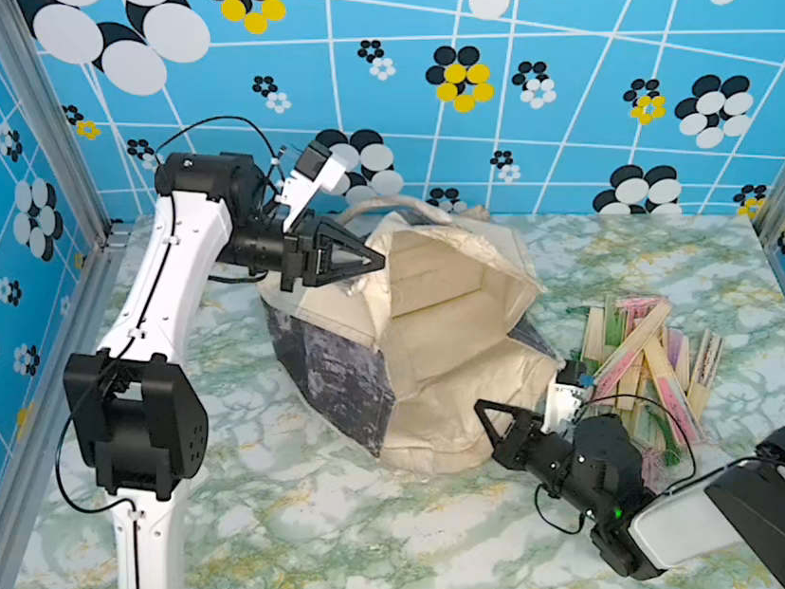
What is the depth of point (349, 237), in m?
0.735
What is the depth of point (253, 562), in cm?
86.8
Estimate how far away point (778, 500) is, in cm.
51.1
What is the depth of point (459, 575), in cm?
85.9
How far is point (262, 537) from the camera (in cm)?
88.9
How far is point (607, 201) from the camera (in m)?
1.227
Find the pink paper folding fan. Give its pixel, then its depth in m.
(644, 318), 1.051 m
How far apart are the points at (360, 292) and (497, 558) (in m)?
0.391
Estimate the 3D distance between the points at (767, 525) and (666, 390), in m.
0.493
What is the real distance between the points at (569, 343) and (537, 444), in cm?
30.2
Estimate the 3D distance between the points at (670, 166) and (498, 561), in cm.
70.9
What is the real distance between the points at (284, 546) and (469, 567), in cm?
23.3
